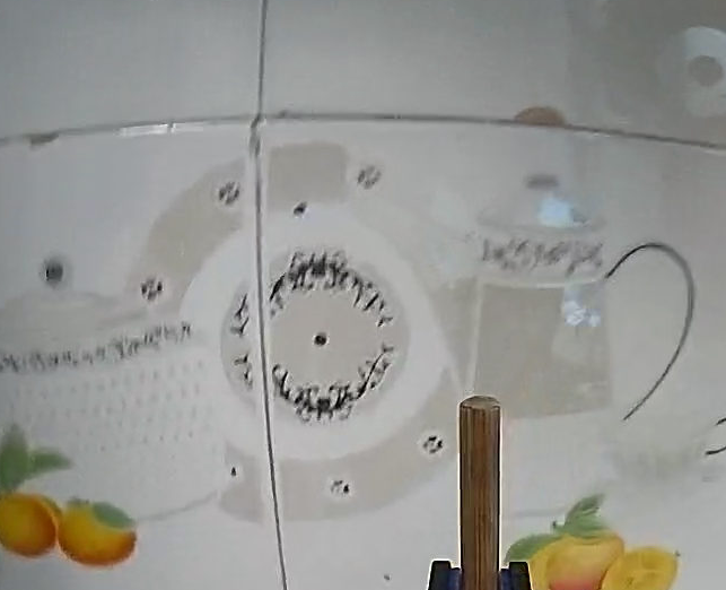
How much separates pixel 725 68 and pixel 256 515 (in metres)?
0.302

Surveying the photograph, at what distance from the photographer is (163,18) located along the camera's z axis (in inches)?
10.07

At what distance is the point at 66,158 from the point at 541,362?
21.5 centimetres

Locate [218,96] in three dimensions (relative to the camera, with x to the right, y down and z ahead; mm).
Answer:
(-58, -78, 262)

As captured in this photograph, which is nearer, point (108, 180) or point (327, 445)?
point (108, 180)

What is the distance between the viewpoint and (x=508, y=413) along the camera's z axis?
29.1 centimetres

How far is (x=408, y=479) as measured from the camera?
0.286 meters

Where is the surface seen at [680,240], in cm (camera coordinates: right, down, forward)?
(14.6, -2.9, 30.1)

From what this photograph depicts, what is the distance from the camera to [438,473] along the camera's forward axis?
0.288 m

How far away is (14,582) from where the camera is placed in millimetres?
258

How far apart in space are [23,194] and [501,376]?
8.35 inches

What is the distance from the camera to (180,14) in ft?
0.842

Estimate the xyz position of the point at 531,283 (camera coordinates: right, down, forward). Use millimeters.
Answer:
(71, -6, 289)

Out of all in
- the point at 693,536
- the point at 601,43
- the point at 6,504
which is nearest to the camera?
the point at 6,504

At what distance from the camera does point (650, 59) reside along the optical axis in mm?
292

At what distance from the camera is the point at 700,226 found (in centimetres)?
30.2

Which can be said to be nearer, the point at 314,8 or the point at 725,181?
the point at 314,8

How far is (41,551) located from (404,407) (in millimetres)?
169

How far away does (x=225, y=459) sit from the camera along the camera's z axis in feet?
0.893

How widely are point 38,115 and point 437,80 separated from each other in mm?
160

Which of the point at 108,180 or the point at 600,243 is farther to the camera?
the point at 600,243

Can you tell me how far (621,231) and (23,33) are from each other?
0.270 metres

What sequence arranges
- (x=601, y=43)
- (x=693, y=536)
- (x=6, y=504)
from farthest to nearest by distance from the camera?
(x=693, y=536) > (x=601, y=43) > (x=6, y=504)
